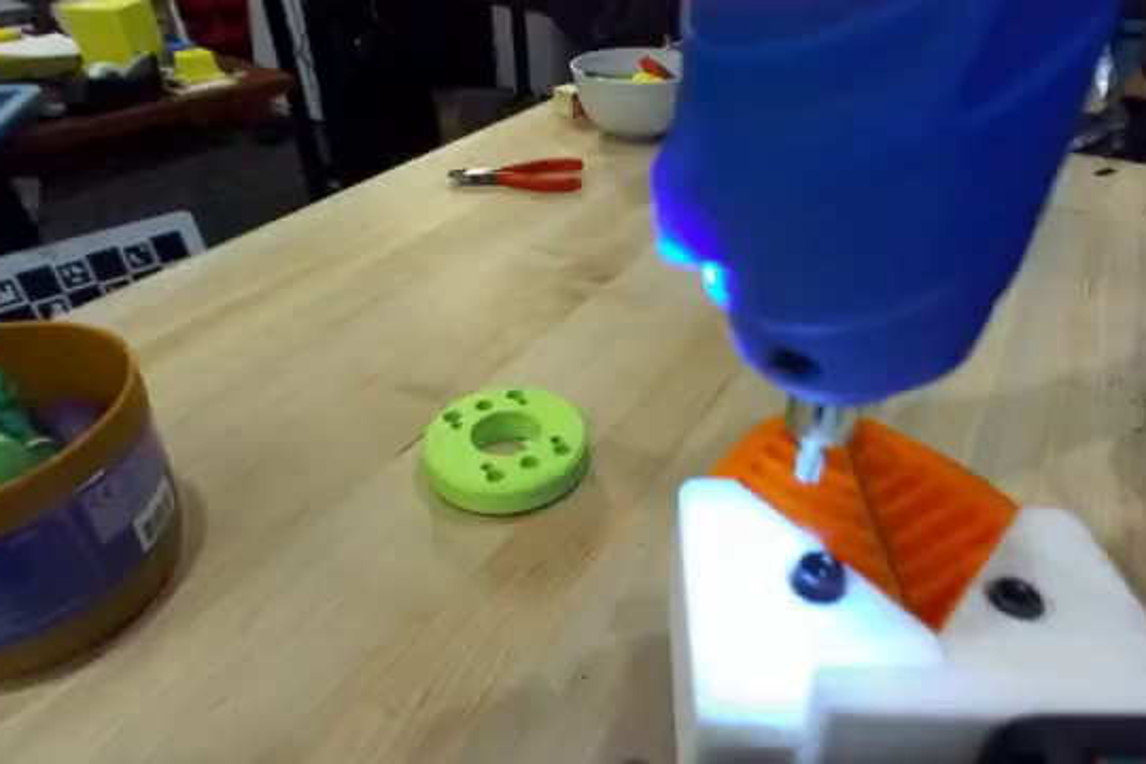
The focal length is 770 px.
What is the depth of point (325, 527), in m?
0.39
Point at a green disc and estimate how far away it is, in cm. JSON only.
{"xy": [506, 450], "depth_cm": 43.4}
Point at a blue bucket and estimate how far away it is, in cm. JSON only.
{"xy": [56, 510], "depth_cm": 28.8}
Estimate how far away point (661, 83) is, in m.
0.81
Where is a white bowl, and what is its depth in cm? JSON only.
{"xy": [624, 92], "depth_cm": 81.2}
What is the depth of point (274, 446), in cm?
44.1
